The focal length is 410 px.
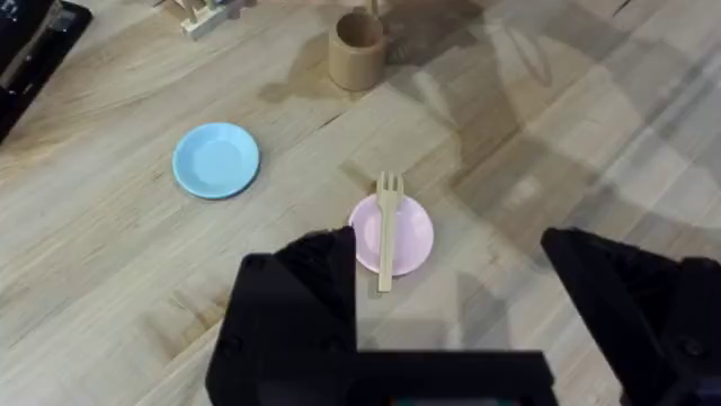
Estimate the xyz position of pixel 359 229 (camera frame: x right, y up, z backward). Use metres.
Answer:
(0.002, -0.020, -0.376)

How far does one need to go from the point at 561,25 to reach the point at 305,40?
30.6 cm

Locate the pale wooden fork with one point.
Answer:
[386,229]

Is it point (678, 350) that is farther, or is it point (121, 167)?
point (121, 167)

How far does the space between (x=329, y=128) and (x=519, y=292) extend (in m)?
0.242

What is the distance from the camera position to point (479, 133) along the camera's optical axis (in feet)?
1.411

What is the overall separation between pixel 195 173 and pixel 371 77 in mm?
199

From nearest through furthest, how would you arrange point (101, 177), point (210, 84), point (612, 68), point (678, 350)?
1. point (678, 350)
2. point (101, 177)
3. point (210, 84)
4. point (612, 68)

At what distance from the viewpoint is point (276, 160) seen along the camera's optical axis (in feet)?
1.319

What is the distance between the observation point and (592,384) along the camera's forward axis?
0.350 metres

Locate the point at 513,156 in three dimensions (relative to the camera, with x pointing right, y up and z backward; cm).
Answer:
(16.1, 5.3, -42.4)

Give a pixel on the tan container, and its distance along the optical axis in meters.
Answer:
(357,51), 0.385 meters

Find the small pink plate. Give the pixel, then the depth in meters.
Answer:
(408, 236), 0.379 meters

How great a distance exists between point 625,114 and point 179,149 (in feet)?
1.546

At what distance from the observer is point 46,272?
13.76 inches

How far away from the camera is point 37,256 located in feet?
1.159

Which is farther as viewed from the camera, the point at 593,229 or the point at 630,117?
the point at 630,117

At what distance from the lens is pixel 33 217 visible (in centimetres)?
36.5

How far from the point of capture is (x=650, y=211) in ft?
1.354

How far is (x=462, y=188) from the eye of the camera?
406 millimetres
